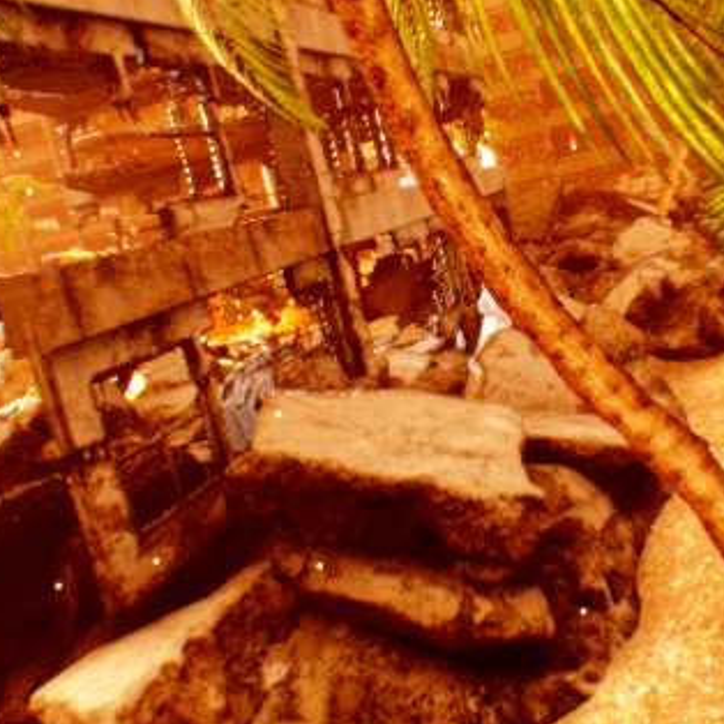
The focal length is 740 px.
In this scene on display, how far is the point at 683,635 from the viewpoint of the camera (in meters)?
6.16

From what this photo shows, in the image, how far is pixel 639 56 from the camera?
92cm

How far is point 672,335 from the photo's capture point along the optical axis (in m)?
12.8

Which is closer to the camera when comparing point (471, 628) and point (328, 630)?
point (471, 628)

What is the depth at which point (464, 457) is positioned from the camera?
7.13 m

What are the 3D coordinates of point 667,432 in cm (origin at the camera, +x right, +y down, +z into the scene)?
(162, 36, 377)

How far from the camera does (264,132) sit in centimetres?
2126

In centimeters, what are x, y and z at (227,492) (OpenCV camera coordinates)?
(-120, 116, 761)

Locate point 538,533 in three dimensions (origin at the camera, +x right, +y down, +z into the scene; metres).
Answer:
(1.51, 1.39, 6.28)

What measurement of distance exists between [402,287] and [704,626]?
13.8 m

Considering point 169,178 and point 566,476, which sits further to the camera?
point 169,178

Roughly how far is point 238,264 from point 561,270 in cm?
1012

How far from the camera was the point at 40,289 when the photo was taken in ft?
21.8

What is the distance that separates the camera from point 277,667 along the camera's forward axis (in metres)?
6.58

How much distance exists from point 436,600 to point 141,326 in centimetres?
384

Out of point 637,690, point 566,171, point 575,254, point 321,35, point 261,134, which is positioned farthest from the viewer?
point 566,171

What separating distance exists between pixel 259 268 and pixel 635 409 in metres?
6.27

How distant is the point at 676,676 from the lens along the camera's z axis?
19.1ft

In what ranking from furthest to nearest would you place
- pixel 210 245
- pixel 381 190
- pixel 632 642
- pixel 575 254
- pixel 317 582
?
1. pixel 575 254
2. pixel 381 190
3. pixel 210 245
4. pixel 317 582
5. pixel 632 642

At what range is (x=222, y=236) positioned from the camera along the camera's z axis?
8.70 meters

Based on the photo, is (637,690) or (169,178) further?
(169,178)

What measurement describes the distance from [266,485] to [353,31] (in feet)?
16.3

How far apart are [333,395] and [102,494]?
2.49m
